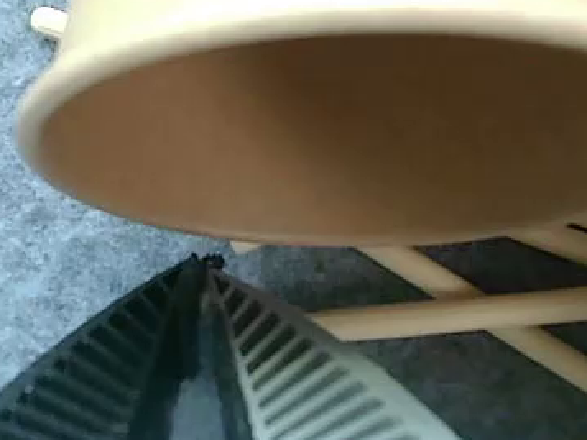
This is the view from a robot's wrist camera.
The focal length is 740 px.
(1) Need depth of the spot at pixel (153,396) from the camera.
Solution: Roughly 10.1 centimetres.
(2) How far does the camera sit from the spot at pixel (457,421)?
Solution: Roughly 13.1 centimetres.
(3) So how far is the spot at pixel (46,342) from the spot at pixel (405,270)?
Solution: Roughly 6.4 centimetres.
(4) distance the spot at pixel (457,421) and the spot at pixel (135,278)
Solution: Roughly 6.1 centimetres.
